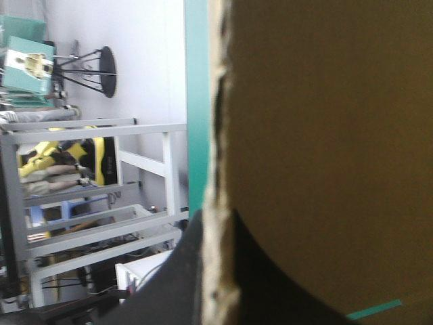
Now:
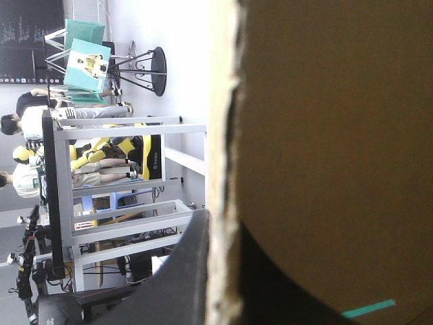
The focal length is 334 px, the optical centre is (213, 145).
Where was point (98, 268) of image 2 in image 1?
[55, 281]
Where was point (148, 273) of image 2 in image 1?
[111, 282]
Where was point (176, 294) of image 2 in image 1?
on the gripper
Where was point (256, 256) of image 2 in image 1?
on the gripper
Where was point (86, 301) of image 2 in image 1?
[50, 316]
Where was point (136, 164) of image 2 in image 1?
[88, 169]
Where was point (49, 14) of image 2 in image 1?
out of view
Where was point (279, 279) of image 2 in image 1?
on the gripper
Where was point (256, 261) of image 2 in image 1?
on the gripper
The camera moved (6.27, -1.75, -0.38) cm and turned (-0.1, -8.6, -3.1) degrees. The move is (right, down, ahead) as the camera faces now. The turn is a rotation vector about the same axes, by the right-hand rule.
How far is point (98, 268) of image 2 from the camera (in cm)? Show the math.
Match in image 1: (55, 281)
Lens distortion: small
Without the rotation = (55, 281) rotated by (0.1, 8.6, 3.1) degrees = (106, 266)
Disparity in x = 106 - 98 = 8 px, too small to triangulate
Depth ~ 268.5 cm
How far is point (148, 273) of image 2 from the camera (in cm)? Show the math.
Match in image 1: (111, 282)
Lens distortion: small
Without the rotation = (111, 282) rotated by (0.1, 8.6, 3.1) degrees = (157, 272)
Disparity in x = 157 - 148 = 9 px, too small to triangulate
Depth ~ 257.5 cm
